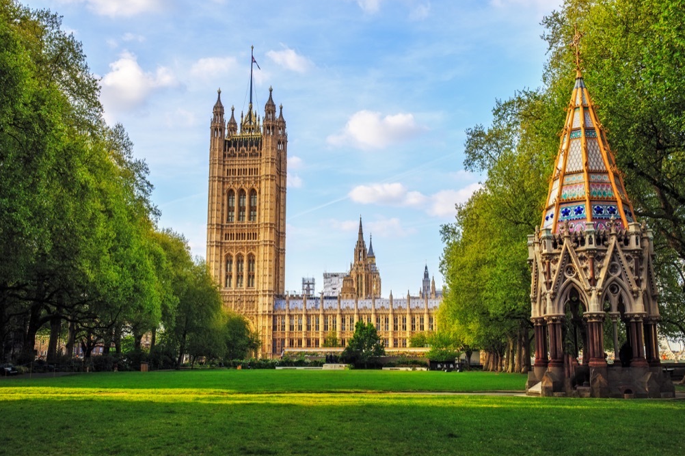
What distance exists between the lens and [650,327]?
20.2 metres

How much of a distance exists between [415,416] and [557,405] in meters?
4.46

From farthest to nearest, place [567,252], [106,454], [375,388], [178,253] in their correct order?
[178,253]
[375,388]
[567,252]
[106,454]

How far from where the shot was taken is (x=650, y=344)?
19966mm

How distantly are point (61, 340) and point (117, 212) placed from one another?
46.8 metres

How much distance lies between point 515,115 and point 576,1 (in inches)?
251

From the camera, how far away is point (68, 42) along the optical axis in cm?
3437

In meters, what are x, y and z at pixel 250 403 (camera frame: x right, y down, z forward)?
(-2.17, 4.12, 15.69)

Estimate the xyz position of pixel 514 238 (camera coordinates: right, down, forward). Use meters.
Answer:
(8.68, 0.55, 33.60)

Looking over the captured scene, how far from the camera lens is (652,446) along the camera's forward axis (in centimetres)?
963

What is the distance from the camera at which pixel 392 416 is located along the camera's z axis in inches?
507

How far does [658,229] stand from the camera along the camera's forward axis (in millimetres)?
26851

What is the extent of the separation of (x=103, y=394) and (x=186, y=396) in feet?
8.17

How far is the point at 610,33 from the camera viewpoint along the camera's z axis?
25.1 metres

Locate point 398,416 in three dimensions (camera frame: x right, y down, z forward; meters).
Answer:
(1.08, 3.62, 12.76)

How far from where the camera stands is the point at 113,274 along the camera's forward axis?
110 feet

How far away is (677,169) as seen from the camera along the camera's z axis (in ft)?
86.7

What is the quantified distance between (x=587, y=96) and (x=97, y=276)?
23.0m

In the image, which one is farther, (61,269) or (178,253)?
(178,253)

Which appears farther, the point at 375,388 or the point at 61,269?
the point at 61,269

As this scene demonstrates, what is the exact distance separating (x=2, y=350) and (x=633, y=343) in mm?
30536

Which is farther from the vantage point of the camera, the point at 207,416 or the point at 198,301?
the point at 198,301

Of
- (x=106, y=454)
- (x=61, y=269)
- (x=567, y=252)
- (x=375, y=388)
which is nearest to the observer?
(x=106, y=454)
